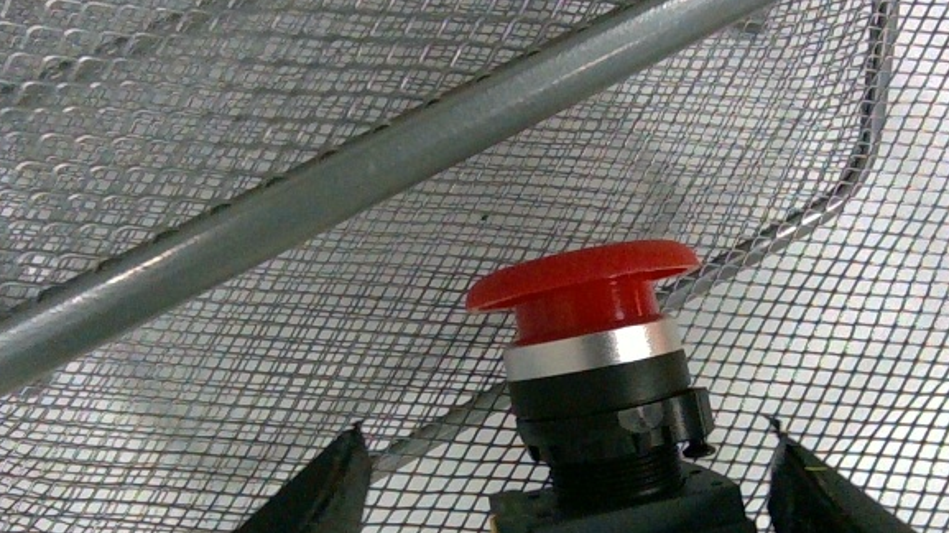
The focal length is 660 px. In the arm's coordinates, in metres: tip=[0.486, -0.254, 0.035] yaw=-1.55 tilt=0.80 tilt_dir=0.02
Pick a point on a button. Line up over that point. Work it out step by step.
Button: pixel (592, 288)
Spot straight below the gripper: (558, 434)
Error right in the image ≈ 0.004 m
Error up in the image ≈ 0.021 m
Image right, in the arm's axes = (cos(yaw), sin(yaw)) = (cos(-1.55), sin(-1.55)) = (0.021, -1.000)
Image up, in the arm's axes = (-sin(yaw), cos(yaw)) = (1.000, 0.021)
Move = error right × image right + error up × image up = 0.004 × (0.021, -1.000) + 0.021 × (1.000, 0.021) = (0.021, -0.004) m
New position = tip + move = (0.486, -0.254) + (0.021, -0.004) = (0.507, -0.258) m
Distance to move = √(0.021² + (-0.004)²) = 0.021 m
Already lined up (within 0.02 m)? 0.021 ≥ 0.02, so no
